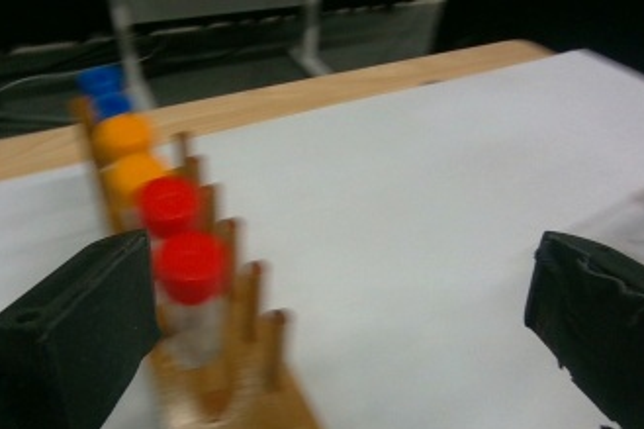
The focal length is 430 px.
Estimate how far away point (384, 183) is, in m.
0.366
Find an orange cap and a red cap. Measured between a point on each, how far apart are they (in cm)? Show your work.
Orange cap: at (120, 138), depth ≈ 17.2 cm
Red cap: at (167, 196), depth ≈ 14.3 cm
Offset in the image plane ≈ 3.9 cm
Depth offset = 17.2 − 14.3 = 2.9 cm
Straight-line distance = √(offset in the image plane² + depth offset²) = √(3.9² + 2.9²) = 4.9 cm
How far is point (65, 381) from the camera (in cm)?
6.2
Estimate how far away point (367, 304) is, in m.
0.276
